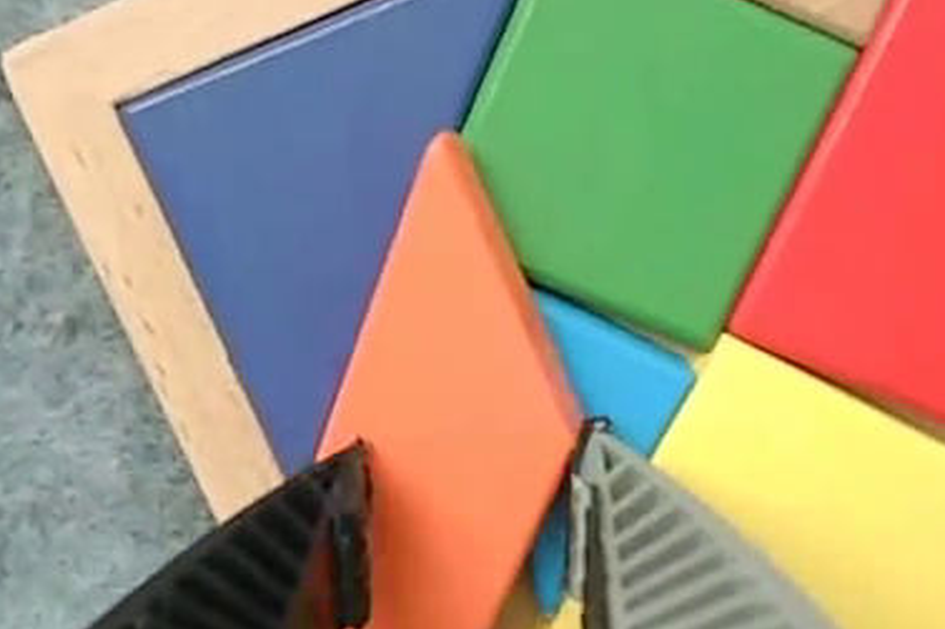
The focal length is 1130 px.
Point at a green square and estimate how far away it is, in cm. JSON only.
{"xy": [652, 106], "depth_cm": 11.6}
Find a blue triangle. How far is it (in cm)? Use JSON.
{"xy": [279, 156], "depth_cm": 11.9}
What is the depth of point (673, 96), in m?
0.115
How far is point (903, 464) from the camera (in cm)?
12.4
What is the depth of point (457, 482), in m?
0.122
